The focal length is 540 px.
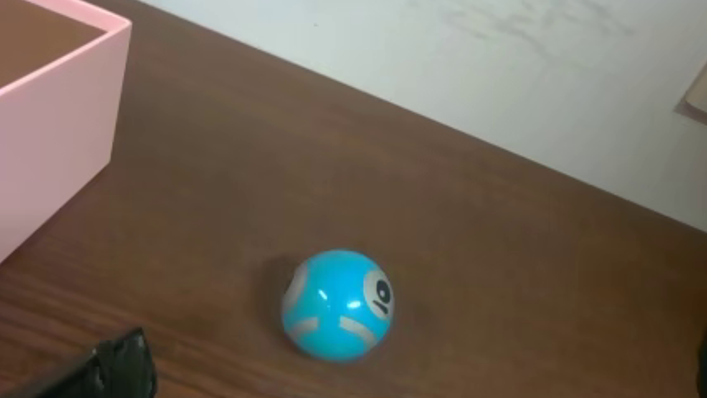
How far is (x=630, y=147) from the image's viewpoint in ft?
2.030

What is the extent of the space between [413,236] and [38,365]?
256mm

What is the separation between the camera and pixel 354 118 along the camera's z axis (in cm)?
55.6

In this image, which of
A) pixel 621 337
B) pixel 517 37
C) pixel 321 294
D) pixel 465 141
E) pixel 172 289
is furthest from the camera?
pixel 465 141

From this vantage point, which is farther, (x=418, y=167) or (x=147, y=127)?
(x=418, y=167)

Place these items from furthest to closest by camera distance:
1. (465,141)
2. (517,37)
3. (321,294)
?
(465,141)
(517,37)
(321,294)

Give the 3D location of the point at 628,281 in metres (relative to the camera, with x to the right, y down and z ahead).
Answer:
(0.262, 0.079, 0.491)

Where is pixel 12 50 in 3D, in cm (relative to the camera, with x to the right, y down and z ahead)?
(-20.2, -9.0, 33.6)

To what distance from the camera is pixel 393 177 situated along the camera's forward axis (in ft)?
1.599

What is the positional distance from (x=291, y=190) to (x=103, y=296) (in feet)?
0.528

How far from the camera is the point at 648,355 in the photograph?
1.346ft

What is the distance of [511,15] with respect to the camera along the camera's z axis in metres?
0.554

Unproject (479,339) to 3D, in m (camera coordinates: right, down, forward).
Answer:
(0.086, 0.094, 0.360)

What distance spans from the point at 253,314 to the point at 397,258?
123 millimetres

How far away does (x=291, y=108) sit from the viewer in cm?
52.7

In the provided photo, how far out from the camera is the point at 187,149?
41.4cm

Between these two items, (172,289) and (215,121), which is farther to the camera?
(215,121)

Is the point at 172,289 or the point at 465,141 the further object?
the point at 465,141

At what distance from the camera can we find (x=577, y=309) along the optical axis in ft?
1.393

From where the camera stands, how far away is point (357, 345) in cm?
28.1

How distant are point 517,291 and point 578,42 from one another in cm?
30.9

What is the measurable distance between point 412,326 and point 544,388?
95mm

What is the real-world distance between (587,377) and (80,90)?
362mm
